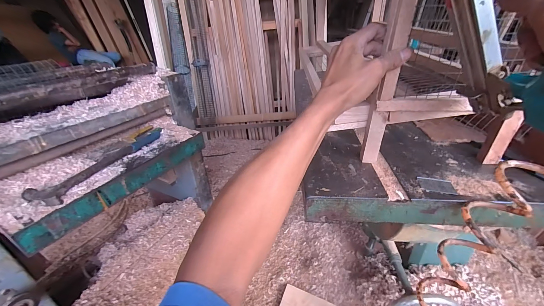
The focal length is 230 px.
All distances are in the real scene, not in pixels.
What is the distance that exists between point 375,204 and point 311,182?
93 millimetres

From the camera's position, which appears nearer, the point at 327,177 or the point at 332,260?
the point at 327,177

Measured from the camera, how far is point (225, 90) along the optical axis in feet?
5.998

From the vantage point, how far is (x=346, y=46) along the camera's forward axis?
0.285 m

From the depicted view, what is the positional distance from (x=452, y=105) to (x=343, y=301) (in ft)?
2.469

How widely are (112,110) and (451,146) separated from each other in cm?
84.2

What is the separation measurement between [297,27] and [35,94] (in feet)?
5.334

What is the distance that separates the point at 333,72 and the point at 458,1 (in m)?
0.132

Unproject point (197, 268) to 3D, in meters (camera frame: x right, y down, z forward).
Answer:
(-0.063, 0.098, 0.198)

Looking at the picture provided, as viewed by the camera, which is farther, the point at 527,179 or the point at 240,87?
the point at 240,87

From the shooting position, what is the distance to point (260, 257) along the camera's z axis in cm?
23.0

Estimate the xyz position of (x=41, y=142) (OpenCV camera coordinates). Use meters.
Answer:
(-0.533, -0.025, 0.536)

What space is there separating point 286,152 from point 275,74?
1.902 m

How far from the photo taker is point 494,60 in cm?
24.3

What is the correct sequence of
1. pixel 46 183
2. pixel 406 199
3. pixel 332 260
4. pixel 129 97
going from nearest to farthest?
pixel 406 199 < pixel 46 183 < pixel 129 97 < pixel 332 260

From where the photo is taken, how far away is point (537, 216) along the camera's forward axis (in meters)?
0.317

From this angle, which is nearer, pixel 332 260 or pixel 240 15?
pixel 332 260

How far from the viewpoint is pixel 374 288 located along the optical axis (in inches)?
30.90

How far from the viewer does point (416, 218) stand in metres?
0.336

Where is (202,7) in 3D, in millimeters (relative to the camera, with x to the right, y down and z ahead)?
(-516, -1081, 1726)

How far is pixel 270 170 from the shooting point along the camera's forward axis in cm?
23.5

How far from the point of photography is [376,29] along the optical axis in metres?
0.294

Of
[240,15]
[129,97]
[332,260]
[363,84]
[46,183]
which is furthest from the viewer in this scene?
[240,15]
